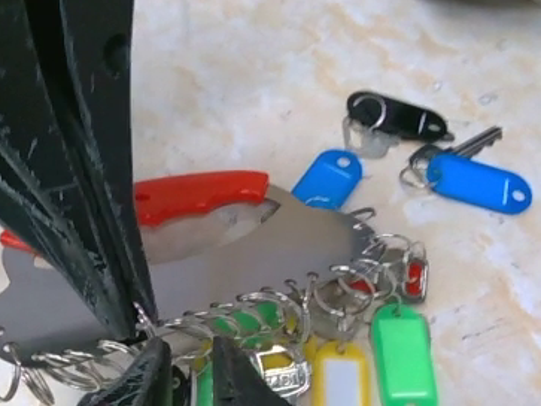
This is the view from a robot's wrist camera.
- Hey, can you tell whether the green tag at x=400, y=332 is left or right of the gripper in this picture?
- right
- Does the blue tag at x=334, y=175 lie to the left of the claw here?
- no
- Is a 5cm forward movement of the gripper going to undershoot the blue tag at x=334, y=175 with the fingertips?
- yes
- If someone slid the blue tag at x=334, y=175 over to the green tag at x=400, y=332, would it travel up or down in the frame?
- down
